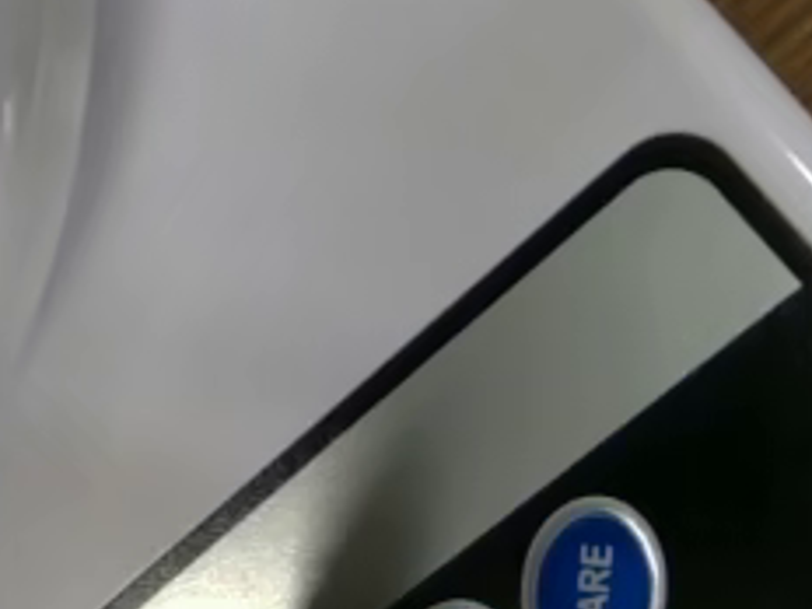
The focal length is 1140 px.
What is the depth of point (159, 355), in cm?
9.1
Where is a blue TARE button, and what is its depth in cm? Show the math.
Location: (600, 561)
Edges: (523, 588), (663, 588)
Size in pixels = 663 − 523 = 140 px
Real size ≈ 1.1 cm
Depth = focal length × real size / size in pixels = 1140 × 1.1 / 140 = 9.0 cm
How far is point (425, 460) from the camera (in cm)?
8.9
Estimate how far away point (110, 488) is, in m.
0.095
